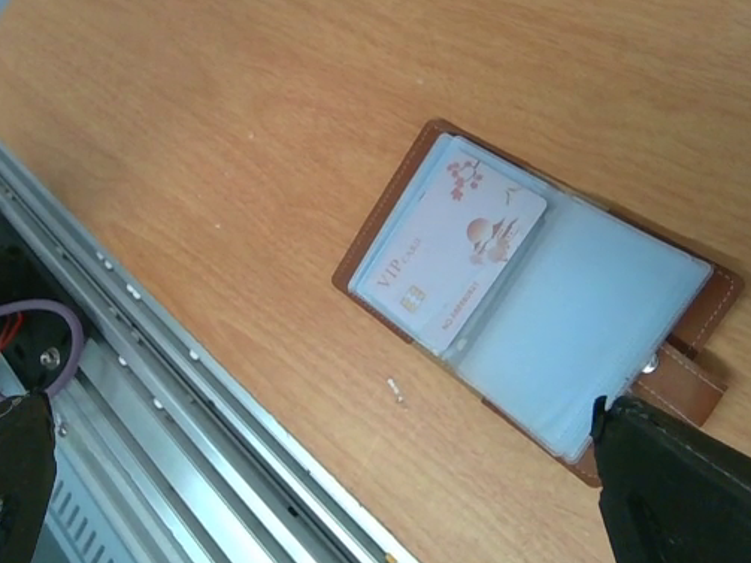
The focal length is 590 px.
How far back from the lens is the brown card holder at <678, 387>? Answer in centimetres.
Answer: 22.3
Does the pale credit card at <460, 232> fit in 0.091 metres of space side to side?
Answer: yes
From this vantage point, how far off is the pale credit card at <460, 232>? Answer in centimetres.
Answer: 28.3
